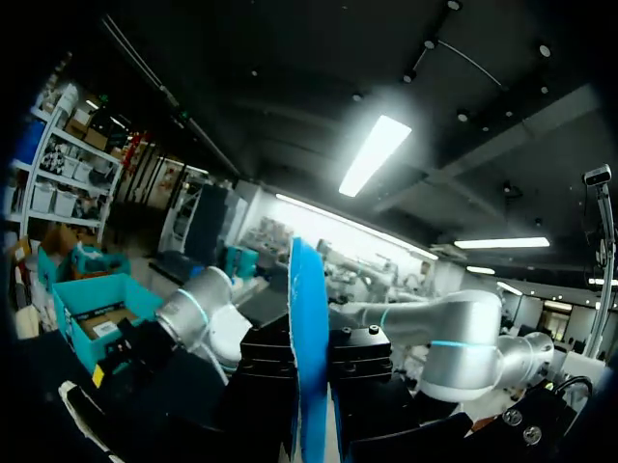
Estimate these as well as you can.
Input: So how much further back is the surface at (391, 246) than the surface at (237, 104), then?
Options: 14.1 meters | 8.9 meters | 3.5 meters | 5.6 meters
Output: 3.5 meters
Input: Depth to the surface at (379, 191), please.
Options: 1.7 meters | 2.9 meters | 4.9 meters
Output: 4.9 meters
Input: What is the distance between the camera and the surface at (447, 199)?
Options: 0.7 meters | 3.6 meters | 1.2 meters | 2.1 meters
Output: 3.6 meters
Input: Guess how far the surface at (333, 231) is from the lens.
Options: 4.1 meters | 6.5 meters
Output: 6.5 meters
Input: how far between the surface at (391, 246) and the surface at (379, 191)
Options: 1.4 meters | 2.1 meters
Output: 2.1 meters
